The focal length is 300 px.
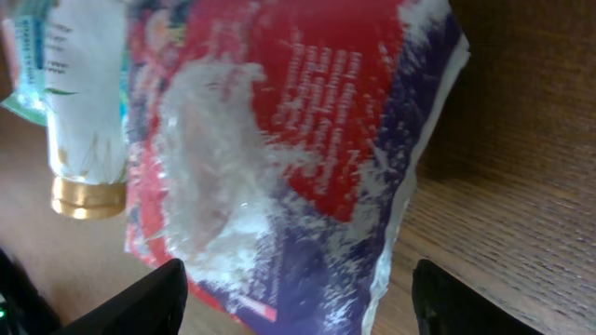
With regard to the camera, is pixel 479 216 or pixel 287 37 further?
pixel 479 216

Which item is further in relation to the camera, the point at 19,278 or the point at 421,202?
the point at 19,278

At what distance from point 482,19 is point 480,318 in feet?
0.33

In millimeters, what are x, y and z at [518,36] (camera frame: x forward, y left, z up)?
(102, -76, 44)

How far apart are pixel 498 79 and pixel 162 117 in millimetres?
124

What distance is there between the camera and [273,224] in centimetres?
9.1

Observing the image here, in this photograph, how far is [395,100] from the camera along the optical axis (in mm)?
76

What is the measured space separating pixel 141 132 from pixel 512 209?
0.495 feet

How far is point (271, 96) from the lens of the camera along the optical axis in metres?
0.08

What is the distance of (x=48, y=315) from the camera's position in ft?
1.32

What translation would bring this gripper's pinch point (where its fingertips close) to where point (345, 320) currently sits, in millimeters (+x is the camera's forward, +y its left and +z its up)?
(3, -16, -15)

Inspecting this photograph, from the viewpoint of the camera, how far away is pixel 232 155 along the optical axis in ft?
0.30

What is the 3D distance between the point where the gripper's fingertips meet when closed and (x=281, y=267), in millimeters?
5

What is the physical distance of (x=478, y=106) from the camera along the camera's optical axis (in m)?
0.11

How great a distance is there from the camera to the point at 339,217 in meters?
0.08

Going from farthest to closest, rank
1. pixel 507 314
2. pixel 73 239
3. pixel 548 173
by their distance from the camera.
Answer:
1. pixel 73 239
2. pixel 548 173
3. pixel 507 314

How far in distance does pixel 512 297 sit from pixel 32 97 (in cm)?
30.2

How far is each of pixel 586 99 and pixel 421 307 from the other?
0.09 metres

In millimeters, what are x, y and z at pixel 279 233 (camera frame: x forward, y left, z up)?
(91, 5, -20)

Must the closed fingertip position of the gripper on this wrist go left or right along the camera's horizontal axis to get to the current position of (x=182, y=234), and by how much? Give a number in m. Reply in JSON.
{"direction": "left", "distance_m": 0.045}

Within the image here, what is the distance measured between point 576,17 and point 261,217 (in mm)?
117

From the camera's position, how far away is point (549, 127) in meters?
0.10

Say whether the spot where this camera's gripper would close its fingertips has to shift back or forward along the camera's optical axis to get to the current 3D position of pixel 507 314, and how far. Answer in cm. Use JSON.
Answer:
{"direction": "back", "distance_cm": 3.3}

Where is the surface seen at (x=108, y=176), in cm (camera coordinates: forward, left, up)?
(19.7, 12.2, -0.7)

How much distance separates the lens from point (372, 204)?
83 millimetres

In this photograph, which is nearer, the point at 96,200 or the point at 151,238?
the point at 151,238

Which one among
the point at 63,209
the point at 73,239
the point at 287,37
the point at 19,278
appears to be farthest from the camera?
the point at 19,278
